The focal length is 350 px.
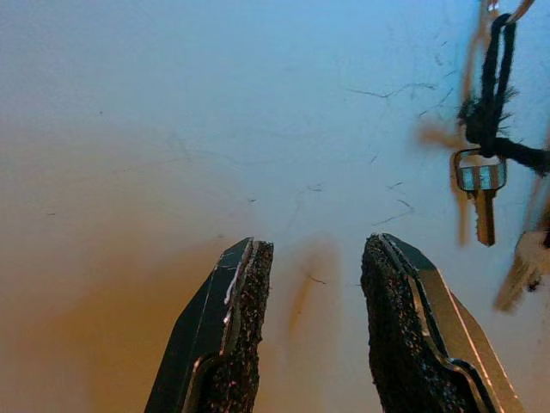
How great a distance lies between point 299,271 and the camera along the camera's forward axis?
13.8 centimetres

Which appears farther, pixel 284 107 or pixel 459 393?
pixel 284 107

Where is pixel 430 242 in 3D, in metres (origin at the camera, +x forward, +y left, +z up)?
(0.148, -0.064, -0.015)

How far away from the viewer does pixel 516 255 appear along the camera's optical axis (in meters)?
0.159

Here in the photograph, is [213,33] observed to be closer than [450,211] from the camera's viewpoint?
Yes

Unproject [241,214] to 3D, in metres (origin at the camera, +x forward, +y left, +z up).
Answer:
(0.128, 0.013, -0.003)

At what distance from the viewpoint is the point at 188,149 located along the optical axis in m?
0.117

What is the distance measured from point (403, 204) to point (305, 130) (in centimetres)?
5.1

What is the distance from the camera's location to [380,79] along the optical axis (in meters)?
0.123

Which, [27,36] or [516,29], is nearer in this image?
[27,36]

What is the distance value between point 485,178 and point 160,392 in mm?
135

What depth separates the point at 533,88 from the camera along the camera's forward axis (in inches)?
5.16

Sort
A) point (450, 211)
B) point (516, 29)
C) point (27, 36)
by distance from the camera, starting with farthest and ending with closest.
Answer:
point (450, 211), point (516, 29), point (27, 36)

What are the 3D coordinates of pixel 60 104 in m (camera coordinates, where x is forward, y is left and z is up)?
(0.106, 0.066, 0.031)

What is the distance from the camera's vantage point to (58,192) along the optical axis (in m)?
0.114

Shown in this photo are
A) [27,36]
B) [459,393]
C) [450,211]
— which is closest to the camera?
[459,393]

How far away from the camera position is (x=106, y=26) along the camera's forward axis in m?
0.101

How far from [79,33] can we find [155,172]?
0.045 metres

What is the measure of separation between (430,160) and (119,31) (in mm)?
116

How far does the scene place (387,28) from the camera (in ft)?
0.384

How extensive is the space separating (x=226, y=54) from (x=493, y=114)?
3.92 inches

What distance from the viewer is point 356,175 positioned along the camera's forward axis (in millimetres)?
132

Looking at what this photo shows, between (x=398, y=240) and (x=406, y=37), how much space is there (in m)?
0.072
